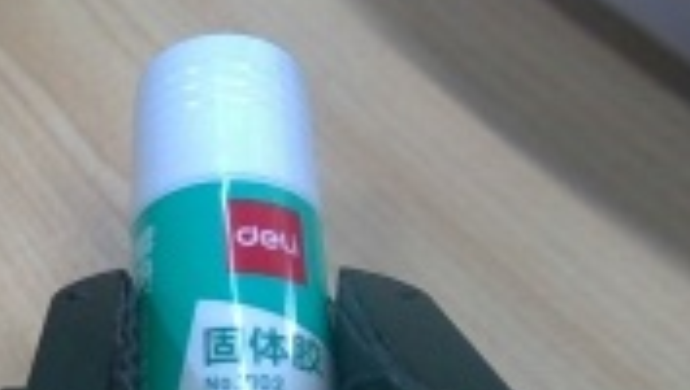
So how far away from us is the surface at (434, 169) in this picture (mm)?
~158 mm.
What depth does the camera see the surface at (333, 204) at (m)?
~0.151 m.
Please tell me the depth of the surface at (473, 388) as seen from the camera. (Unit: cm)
~8.0 cm.
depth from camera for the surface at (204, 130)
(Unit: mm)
~114 mm.
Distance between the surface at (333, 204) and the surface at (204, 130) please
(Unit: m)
~0.042 m.
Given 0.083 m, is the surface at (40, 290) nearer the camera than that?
No.
